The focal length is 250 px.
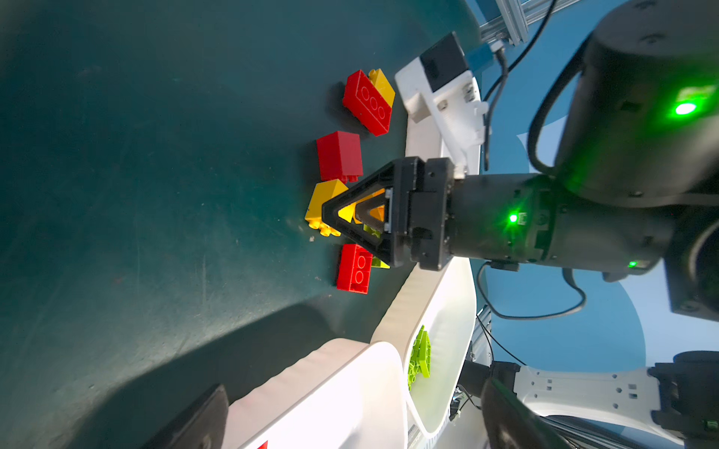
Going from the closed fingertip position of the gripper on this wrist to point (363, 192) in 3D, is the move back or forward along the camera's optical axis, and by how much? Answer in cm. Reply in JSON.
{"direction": "forward", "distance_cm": 8.5}

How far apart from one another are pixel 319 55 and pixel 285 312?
0.237m

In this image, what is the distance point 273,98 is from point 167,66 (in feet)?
0.243

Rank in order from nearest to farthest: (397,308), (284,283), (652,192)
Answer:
(652,192) → (284,283) → (397,308)

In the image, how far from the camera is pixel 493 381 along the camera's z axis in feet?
0.288

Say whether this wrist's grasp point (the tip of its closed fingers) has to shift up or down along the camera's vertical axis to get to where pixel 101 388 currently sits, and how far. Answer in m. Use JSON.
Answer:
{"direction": "down", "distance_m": 0.024}

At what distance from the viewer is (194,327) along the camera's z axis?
0.579 ft

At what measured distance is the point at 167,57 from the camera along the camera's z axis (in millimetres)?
161

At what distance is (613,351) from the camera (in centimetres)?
61.2

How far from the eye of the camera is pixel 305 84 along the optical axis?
24.0cm

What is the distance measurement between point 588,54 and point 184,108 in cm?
21.9

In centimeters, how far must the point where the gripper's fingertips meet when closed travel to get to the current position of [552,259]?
12.5

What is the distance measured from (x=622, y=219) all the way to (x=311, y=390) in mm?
198

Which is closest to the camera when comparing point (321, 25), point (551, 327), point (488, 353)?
point (321, 25)

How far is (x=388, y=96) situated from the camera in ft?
1.027

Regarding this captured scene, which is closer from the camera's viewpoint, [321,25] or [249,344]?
[249,344]

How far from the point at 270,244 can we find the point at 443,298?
14.21 inches

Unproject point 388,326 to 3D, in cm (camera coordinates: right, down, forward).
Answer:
(4.4, 10.0, 32.9)

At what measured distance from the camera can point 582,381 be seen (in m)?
0.377

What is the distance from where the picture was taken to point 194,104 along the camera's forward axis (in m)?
0.172

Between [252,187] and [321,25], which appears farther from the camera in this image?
[321,25]

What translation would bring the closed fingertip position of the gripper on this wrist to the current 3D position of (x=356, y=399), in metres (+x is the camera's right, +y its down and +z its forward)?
(0.003, 0.118, 0.202)

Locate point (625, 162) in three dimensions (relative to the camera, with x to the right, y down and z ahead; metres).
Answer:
(0.105, -0.030, 0.097)

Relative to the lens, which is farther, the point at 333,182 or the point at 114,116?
the point at 333,182

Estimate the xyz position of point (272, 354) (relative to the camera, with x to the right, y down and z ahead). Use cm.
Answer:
(-7.3, 9.0, 22.3)

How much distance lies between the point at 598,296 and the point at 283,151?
0.794 metres

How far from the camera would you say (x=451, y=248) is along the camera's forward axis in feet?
0.545
